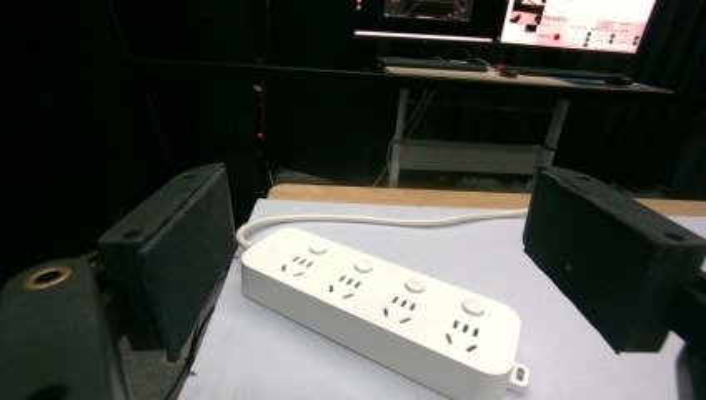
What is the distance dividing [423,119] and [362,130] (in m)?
0.469

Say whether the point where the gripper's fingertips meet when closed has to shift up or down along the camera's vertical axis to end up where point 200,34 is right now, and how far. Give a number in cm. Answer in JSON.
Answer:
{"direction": "up", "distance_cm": 60.7}

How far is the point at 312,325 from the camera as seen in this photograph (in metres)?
0.256

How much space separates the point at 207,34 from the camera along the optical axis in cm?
131.2

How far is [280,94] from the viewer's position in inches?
80.76

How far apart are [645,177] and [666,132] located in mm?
298

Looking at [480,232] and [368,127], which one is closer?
[480,232]

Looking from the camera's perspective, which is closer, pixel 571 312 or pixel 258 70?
pixel 571 312

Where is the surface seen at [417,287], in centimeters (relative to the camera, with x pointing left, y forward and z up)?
(-4.6, 25.8, -6.2)

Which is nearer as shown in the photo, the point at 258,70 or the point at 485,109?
the point at 258,70

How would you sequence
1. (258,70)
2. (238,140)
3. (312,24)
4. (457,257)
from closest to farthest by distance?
1. (457,257)
2. (258,70)
3. (238,140)
4. (312,24)

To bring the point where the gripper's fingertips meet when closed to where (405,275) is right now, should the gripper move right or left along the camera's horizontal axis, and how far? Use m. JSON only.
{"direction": "right", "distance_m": 0.030}

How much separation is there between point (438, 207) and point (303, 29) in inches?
68.25

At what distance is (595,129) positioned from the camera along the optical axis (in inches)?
88.39

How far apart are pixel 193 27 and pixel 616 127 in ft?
7.870

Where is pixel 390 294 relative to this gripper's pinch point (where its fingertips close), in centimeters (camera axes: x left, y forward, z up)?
(-1.6, 14.3, -6.4)

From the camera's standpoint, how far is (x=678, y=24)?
205.2 cm

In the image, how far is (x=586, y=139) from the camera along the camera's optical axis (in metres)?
2.275

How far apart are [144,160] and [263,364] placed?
119.6 centimetres

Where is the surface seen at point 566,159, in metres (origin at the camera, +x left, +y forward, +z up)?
(-1.395, 2.347, 0.269)

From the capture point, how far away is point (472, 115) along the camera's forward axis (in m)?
2.271

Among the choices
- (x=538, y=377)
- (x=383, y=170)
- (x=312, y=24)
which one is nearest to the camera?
(x=538, y=377)

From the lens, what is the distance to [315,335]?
0.256m

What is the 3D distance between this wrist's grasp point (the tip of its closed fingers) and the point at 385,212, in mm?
331

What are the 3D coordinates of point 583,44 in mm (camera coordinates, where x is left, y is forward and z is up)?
(-1003, 1561, 680)

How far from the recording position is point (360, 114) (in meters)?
2.030

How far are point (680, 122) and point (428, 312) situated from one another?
2.823m
